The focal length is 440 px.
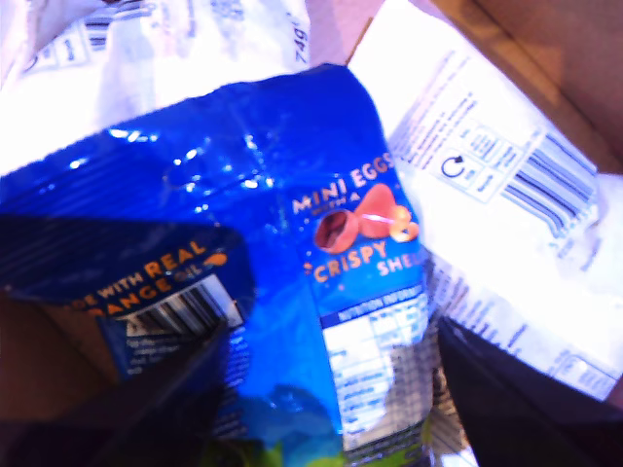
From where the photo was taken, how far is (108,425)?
0.08m

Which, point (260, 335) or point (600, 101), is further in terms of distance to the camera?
point (600, 101)

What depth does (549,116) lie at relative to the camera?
0.543 ft

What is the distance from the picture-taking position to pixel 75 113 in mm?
109

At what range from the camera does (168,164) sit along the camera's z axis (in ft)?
0.32

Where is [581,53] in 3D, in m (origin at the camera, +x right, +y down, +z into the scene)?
(0.086, -0.061, 0.144)

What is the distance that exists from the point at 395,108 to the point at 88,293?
0.360ft

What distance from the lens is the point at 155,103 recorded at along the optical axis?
0.12m

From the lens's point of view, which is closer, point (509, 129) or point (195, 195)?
point (195, 195)

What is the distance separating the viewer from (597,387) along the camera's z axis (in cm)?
12.7

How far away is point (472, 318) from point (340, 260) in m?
0.05

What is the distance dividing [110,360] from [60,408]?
31mm

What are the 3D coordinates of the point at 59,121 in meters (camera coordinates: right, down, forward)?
(-0.064, -0.029, 0.109)

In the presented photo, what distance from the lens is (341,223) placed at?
0.360 ft

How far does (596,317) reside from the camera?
126 millimetres

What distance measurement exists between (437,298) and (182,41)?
103 millimetres

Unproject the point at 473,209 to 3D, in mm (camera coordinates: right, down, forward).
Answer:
(47, -9, 134)

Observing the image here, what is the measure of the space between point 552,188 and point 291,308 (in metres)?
0.09

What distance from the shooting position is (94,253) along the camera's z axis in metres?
0.10

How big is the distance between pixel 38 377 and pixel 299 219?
92 millimetres

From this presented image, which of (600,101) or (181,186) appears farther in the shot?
(600,101)
